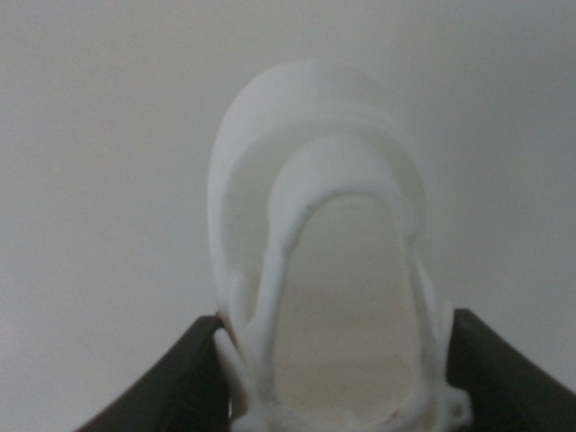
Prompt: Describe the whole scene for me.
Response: A white, rounded object that looks like a clog or slip-on shoe is seen close up, with an opening and a strap-like band. Dark gripper fingers come in from the lower left and lower right beside it. The background is a plain, pale grey surface, and the picture is a little blurry.

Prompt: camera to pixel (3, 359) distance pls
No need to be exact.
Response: It's about 201 millimeters away.

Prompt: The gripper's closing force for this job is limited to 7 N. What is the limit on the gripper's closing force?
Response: The closing force is limited to 7 N.

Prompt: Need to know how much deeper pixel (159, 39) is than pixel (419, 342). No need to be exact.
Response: I'd say 51 millimeters.

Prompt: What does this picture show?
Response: It shows a white, shoe-like object between two dark gripper fingers, over a plain grey surface.

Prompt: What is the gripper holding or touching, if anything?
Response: A white, clog-like object

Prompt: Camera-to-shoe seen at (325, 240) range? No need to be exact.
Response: Approximately 139 millimeters.

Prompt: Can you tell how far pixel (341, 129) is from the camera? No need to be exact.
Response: Around 181 millimeters.

